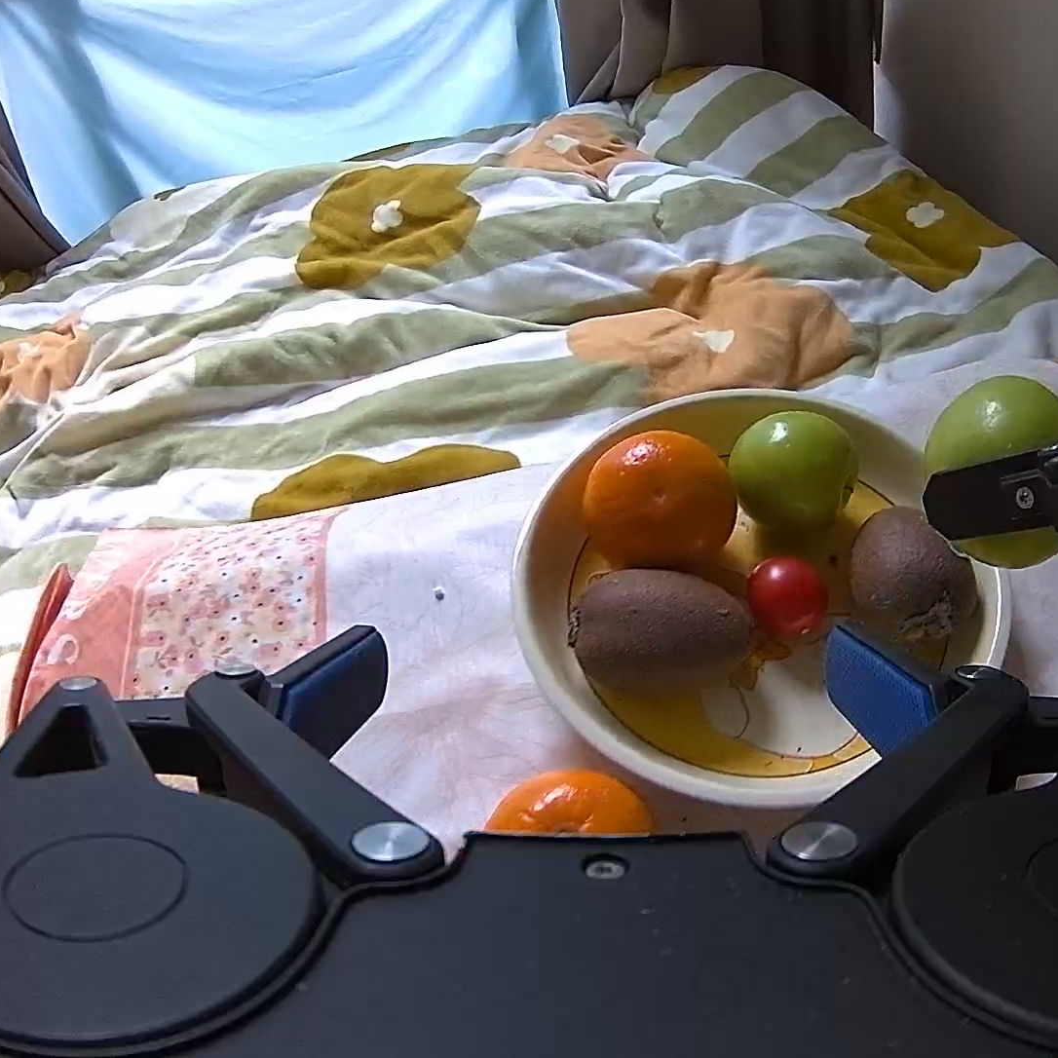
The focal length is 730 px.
In this photo, the way the cloth at pixel (228, 591) must go, left or right, to reach the red tomato at pixel (788, 596) is right.
For the green apple to get to the cloth at pixel (228, 591), it must be dragged across the image to the left.
toward the cream bowl at pixel (812, 778), the camera-relative depth direction for the cloth at pixel (228, 591): closer
In this photo, the way the cream bowl at pixel (812, 778) must go, left or right, to reach the cloth at pixel (228, 591) is left.
Sliding the green apple over to the cream bowl at pixel (812, 778) would move it in the image in this vertical direction: down.
Vertical direction in the photo, the cream bowl at pixel (812, 778) to the red tomato at pixel (788, 596): up.
Toward the cream bowl at pixel (812, 778), the cloth at pixel (228, 591) must move in the image in this vertical direction: down.
